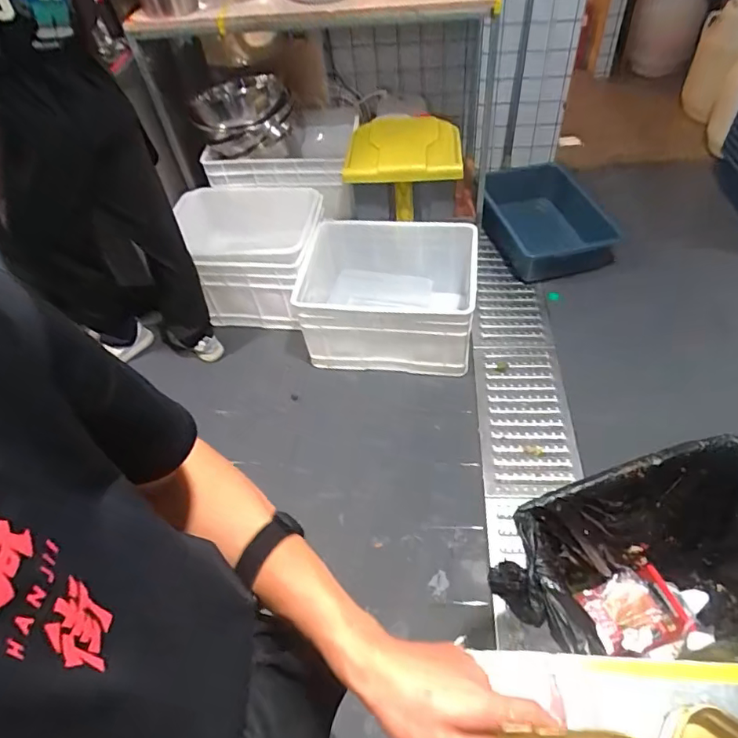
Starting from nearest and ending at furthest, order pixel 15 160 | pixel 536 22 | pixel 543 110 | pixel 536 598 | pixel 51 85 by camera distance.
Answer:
pixel 536 598, pixel 51 85, pixel 15 160, pixel 536 22, pixel 543 110

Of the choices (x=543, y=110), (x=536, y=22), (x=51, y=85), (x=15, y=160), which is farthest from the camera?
(x=543, y=110)

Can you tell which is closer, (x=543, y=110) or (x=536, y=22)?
(x=536, y=22)

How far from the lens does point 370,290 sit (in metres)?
1.999

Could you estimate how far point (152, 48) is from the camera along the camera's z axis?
2016mm

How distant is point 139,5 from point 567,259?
189.1 cm

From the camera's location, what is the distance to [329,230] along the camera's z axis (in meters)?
1.967

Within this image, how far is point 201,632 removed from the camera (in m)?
0.310

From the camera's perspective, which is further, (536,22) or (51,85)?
(536,22)

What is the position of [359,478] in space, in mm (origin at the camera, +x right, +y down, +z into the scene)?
(-28, 350, 1639)

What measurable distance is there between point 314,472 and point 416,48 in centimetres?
180.6

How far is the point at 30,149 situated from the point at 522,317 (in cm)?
172.0

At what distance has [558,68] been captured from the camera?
6.643ft

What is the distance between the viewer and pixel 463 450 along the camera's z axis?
1.646 metres

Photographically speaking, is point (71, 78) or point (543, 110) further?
point (543, 110)

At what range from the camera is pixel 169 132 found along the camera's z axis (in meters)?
2.157

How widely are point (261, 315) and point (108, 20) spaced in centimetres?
127.3

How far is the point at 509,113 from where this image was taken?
2367 millimetres

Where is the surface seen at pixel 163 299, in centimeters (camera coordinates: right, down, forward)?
(-76.9, -26.2, 193.7)

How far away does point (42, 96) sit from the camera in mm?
1367

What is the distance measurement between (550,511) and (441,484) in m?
0.705

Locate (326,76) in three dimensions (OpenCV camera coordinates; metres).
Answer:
(-0.204, -1.429, 2.470)

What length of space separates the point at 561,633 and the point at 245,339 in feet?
5.383
